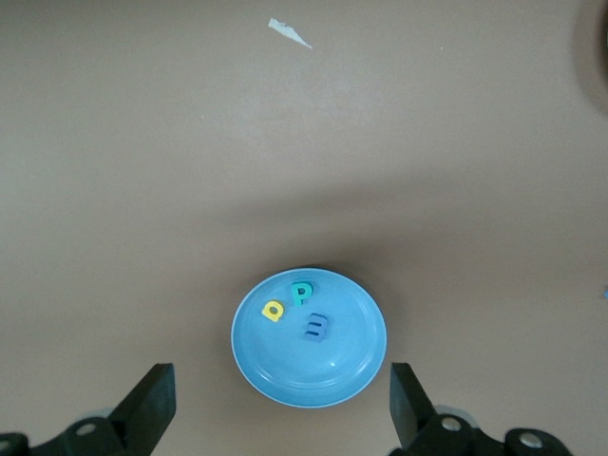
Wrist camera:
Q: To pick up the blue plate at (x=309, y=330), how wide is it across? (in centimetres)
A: 19.6 centimetres
